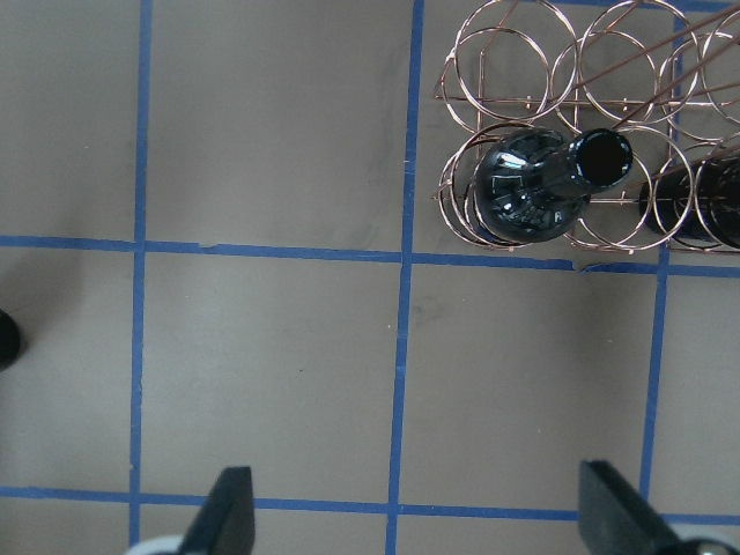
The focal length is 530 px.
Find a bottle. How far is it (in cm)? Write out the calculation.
Location: (535, 179)
Edges: (552, 131), (552, 237)
Size in the image = 237 − 131 = 106 px
Physical size ≈ 6.4 cm
Depth = focal length × physical size / size in the image = 530 × 6.4 / 106 = 32.0 cm
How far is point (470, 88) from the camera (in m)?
0.484
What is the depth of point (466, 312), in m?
0.496
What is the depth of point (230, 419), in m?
0.501
